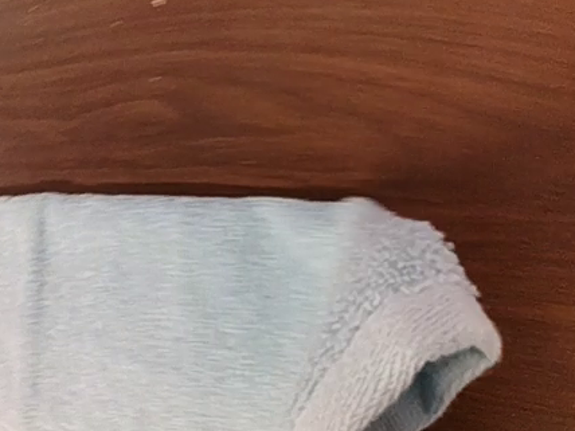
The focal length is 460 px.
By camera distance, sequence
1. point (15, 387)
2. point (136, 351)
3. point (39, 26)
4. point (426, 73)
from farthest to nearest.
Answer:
point (39, 26)
point (15, 387)
point (136, 351)
point (426, 73)

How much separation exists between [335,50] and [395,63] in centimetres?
2.9

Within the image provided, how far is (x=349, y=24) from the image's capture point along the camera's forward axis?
202mm

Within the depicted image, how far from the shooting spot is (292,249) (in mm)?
189

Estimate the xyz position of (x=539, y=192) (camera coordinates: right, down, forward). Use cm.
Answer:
(10.1, -1.0, 16.3)

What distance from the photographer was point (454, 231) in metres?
0.17

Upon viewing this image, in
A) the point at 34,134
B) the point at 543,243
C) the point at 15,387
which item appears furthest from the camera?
the point at 34,134

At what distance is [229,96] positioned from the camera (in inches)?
8.56

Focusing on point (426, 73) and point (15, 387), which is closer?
point (426, 73)

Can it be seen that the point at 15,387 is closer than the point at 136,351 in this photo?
No

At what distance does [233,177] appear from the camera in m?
0.21

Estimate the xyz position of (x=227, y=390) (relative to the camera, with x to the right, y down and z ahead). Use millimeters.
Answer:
(-27, 77, 190)

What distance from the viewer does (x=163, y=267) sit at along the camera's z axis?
21.1 centimetres

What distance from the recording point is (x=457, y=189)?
17.5cm

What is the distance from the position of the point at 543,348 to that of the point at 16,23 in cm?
40.8

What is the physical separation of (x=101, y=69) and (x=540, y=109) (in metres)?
0.24

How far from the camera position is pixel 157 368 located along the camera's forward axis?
204 millimetres

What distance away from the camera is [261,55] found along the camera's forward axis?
0.706 feet

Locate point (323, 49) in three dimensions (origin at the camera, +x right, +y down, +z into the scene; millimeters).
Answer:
(16, -78, 205)

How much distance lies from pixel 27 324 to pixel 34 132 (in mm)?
124

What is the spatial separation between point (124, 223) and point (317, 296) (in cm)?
10.8

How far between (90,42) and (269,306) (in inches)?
8.08
